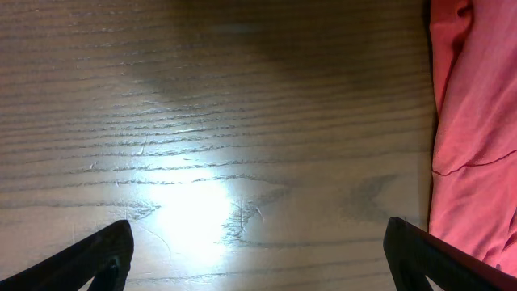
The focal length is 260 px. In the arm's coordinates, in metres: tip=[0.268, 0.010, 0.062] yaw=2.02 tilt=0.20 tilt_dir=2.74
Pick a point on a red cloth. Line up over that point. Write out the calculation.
Red cloth: at (472, 221)
Spot straight below the gripper: (238, 165)
Error right in the picture ≈ 0.175 m
Error up in the picture ≈ -0.050 m
Picture right, in the arm's axes = (cos(yaw), sin(yaw)) = (cos(2.02), sin(2.02)) = (-0.434, 0.901)
Picture up, in the arm's axes = (-sin(yaw), cos(yaw)) = (-0.901, -0.434)
Move = error right · picture right + error up · picture up = 0.175 · (-0.434, 0.901) + (-0.050) · (-0.901, -0.434) = (-0.031, 0.179) m
Goal = tip + move = (0.268, 0.010) + (-0.031, 0.179) = (0.237, 0.189) m
Length of the move = √((-0.031)² + 0.179²) = 0.182 m
Lined up already (within 0.02 m)? 0.182 ≥ 0.02, so no
